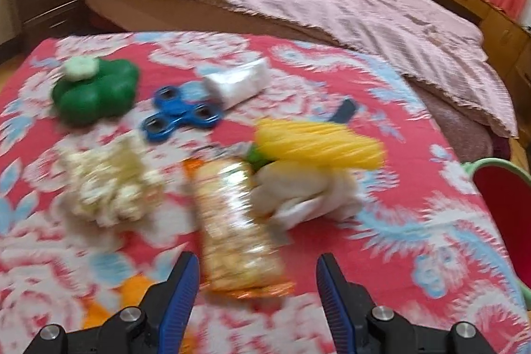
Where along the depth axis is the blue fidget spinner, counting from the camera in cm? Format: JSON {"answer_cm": 23.9}
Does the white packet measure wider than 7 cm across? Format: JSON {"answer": false}
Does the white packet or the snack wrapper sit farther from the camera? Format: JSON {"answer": "white packet"}
